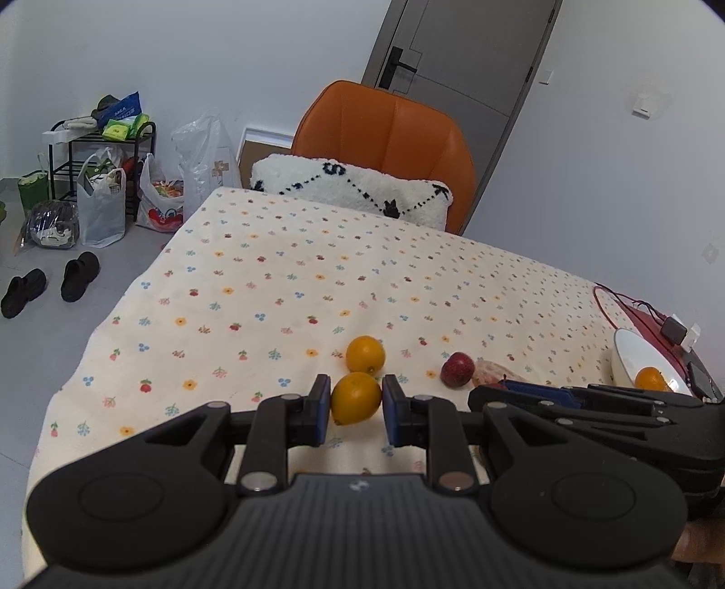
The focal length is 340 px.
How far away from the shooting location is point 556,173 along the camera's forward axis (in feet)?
4.219

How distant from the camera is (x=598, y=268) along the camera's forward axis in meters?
1.041

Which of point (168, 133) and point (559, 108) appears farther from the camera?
point (168, 133)

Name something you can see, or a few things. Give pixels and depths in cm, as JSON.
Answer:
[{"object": "white plate", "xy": [633, 358], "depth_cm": 33.1}, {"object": "white cushion", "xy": [348, 187], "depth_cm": 66.6}, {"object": "flowered tablecloth", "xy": [281, 289], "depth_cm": 25.6}, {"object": "orange chair", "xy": [385, 137], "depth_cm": 78.2}]

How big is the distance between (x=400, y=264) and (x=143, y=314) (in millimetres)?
248

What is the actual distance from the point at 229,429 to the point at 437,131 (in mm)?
879

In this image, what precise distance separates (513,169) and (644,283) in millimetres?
1015

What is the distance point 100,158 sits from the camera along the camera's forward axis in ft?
3.885

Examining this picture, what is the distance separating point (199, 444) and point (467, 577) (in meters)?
0.066

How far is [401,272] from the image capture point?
0.333 metres

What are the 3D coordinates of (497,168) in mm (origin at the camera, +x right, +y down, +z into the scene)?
(816, -783, 1734)

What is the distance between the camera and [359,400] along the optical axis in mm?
139

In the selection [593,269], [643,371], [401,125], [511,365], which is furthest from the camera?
[593,269]

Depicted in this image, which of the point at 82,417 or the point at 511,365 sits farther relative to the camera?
the point at 511,365

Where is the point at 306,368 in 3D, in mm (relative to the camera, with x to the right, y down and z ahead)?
(-31, 40, 203)

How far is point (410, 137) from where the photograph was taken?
0.787 m

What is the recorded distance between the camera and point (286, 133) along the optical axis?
1543 mm

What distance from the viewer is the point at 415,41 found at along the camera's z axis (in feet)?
4.186
